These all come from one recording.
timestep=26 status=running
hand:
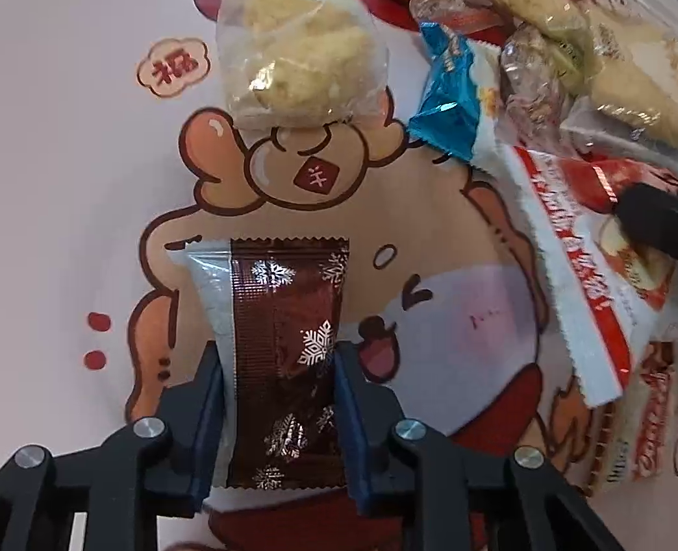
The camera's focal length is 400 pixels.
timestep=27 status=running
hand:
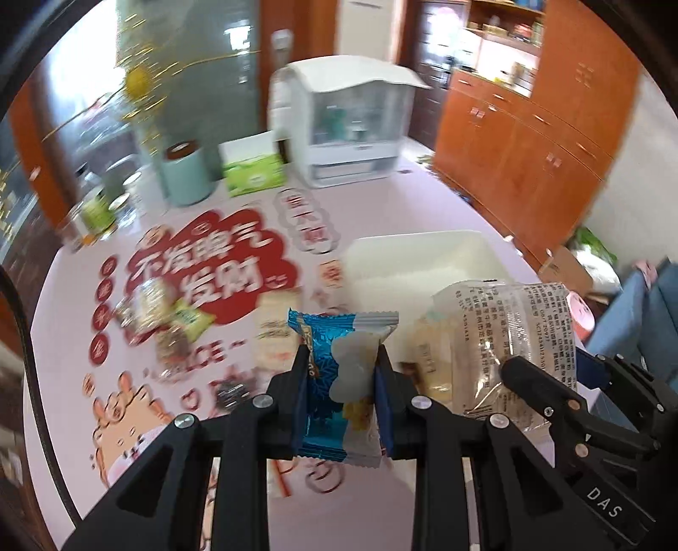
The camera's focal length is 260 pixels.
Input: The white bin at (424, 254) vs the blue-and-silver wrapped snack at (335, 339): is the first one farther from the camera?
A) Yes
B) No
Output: A) Yes
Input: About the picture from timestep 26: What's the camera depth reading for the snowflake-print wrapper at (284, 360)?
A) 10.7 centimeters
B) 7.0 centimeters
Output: A) 10.7 centimeters
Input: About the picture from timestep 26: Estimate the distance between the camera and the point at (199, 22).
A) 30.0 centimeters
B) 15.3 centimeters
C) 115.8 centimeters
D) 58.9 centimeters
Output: B) 15.3 centimeters
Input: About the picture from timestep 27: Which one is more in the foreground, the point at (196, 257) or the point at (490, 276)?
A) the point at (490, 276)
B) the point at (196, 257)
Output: A) the point at (490, 276)
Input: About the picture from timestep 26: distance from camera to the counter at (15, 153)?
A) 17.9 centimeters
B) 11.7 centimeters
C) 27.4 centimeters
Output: B) 11.7 centimeters
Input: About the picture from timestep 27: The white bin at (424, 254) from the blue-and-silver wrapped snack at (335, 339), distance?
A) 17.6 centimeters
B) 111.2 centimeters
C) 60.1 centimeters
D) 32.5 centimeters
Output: D) 32.5 centimeters
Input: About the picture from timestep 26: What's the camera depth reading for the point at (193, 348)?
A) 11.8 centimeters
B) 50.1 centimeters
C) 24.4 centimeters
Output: A) 11.8 centimeters
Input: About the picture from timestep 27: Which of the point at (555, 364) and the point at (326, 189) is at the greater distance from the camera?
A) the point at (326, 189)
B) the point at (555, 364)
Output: A) the point at (326, 189)
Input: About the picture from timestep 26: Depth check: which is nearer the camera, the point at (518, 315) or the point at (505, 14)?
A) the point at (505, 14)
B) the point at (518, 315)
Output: B) the point at (518, 315)
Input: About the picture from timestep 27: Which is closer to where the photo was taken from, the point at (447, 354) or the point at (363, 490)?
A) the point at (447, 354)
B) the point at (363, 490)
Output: A) the point at (447, 354)
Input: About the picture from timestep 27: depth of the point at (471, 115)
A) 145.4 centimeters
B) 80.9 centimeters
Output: A) 145.4 centimeters
